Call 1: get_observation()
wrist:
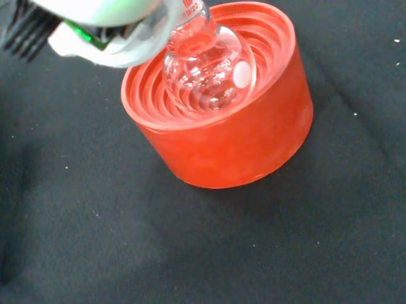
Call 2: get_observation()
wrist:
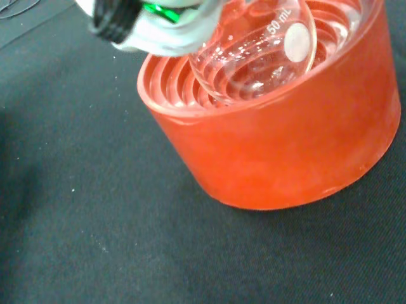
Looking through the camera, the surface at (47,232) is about one hundred ninety-six millimetres away.
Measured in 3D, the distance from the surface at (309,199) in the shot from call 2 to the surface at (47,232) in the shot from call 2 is one hundred thirty-one millimetres.
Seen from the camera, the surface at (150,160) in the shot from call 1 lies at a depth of two hundred forty millimetres.
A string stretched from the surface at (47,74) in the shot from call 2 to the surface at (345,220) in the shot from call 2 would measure two hundred ninety-eight millimetres.
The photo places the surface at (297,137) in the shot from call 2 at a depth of one hundred twenty-one millimetres.
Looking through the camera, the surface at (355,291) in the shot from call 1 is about one hundred fifty-six millimetres away.
